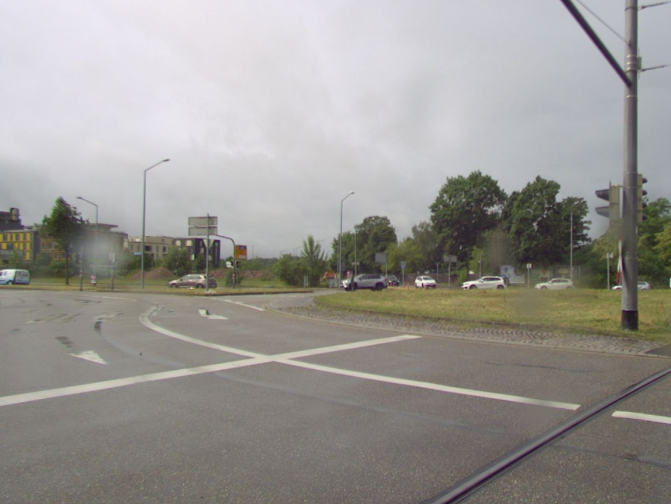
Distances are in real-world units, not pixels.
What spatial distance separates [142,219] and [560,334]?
4179cm

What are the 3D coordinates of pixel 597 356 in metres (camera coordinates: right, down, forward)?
(4.59, 1.77, 9.78)

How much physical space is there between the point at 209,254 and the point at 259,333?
2406 cm

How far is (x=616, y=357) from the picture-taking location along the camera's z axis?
9.48 meters

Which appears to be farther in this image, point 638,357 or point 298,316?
point 298,316

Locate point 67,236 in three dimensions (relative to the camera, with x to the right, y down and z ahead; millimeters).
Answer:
(-32187, -1870, 72836)

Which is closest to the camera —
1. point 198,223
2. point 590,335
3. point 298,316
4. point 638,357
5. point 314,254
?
point 638,357

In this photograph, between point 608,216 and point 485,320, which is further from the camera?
point 485,320

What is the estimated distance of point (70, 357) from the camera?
414 inches

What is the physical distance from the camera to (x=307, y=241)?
71.7 m

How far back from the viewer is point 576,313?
1865cm

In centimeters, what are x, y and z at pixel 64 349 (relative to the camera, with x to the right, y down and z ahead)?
(-523, 184, 1170)

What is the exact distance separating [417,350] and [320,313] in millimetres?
9661

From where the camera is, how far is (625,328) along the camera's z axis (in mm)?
13396

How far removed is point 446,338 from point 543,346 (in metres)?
2.32

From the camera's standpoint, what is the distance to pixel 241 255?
2501 inches

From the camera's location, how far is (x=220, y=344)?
12330 millimetres

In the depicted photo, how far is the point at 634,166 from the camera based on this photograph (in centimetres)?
1204

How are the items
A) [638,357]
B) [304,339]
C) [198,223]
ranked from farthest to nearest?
[198,223] → [304,339] → [638,357]

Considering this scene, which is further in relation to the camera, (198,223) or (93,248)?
(93,248)

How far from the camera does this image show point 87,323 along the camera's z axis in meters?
18.2

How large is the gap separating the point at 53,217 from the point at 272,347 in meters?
68.4

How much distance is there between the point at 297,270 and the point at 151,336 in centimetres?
5587
